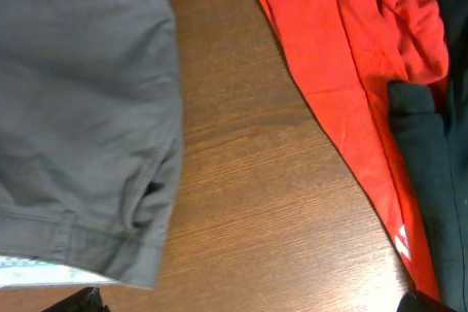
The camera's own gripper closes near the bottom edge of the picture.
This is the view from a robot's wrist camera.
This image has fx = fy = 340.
Prompt: remaining TCP advance to the orange garment at (361, 44), in m?
Response: 0.266 m.

Prompt: How far to the side of the end effector does the orange garment at (361, 44) lie, in m?
Response: Right by 0.102 m.

